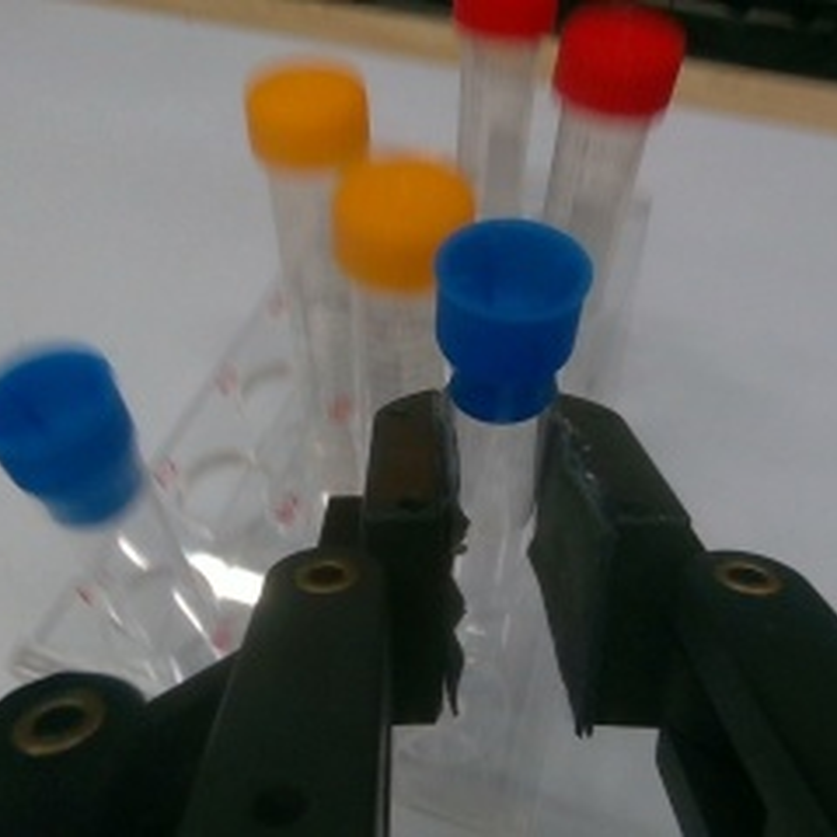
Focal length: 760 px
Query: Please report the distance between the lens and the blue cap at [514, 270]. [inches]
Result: 2.7 in.
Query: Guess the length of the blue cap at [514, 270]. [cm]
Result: 2.1 cm.
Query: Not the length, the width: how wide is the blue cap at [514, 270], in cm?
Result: 1.3 cm.
